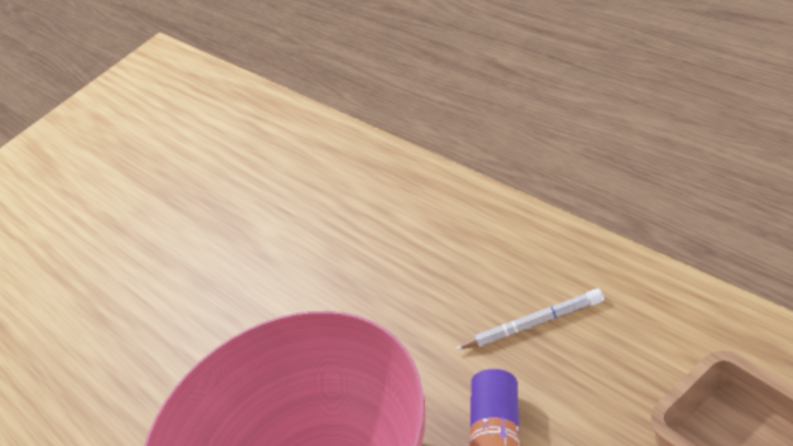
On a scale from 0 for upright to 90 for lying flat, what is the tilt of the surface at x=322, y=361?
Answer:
36 deg
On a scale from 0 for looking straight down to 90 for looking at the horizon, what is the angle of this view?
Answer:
49 deg
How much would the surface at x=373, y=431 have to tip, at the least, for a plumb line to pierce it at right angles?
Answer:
42 deg
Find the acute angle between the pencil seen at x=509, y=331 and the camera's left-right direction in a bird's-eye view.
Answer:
12 deg
